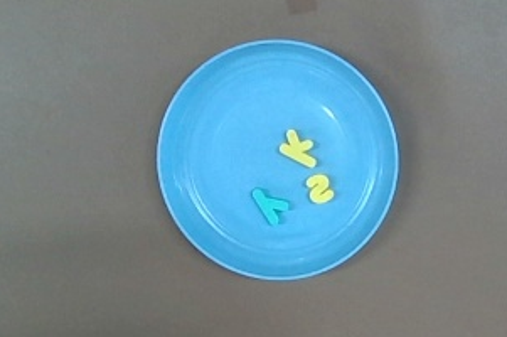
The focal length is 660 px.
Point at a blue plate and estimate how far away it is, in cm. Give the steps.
Position in the image: (213, 128)
Endpoints: (157, 160), (400, 160)
Size in pixels = 400 - 157 = 243 px
True size ≈ 19.9 cm
Depth = focal length * true size / size in pixels = 660 * 19.9 / 243 = 54.0 cm
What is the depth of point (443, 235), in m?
0.570
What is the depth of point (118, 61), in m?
0.545
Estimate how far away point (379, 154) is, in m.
0.546
